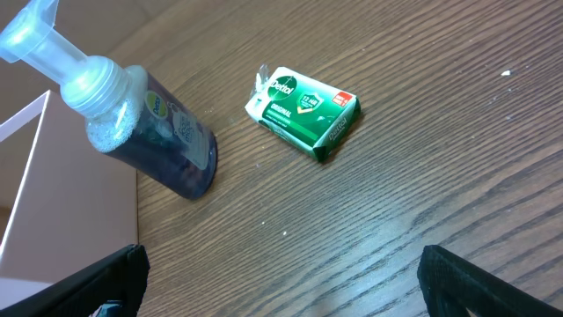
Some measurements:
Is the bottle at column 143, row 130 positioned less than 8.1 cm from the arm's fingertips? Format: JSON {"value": false}
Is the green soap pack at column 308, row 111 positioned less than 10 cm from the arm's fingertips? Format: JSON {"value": false}
